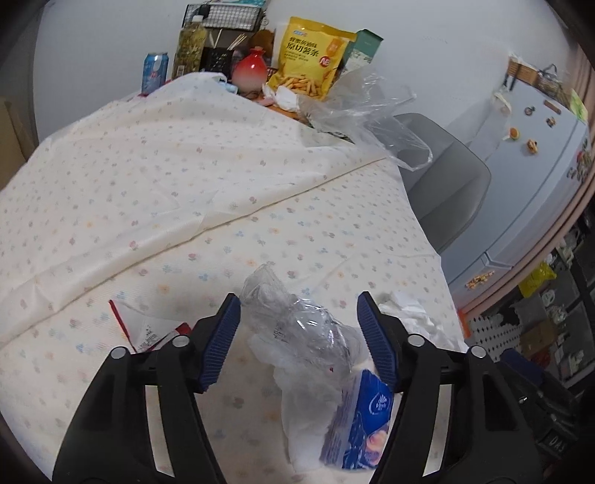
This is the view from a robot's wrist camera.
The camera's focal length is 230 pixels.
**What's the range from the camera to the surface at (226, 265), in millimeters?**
about 190 mm

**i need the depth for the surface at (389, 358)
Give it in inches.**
about 2.8 in

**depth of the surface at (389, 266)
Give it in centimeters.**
about 26.1 cm

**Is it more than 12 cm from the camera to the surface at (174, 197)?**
yes

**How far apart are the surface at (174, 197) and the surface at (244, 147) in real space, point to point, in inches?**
about 4.8 in

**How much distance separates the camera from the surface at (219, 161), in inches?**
about 10.5 in

